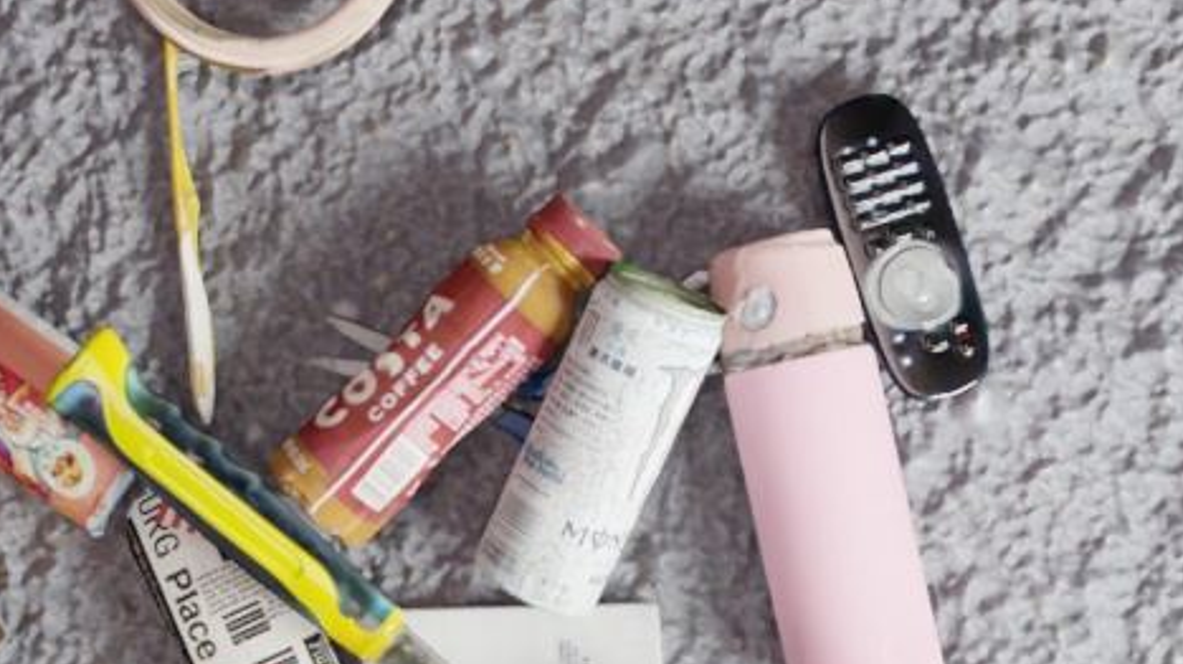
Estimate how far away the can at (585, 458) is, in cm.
100.6
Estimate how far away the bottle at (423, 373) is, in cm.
102.3
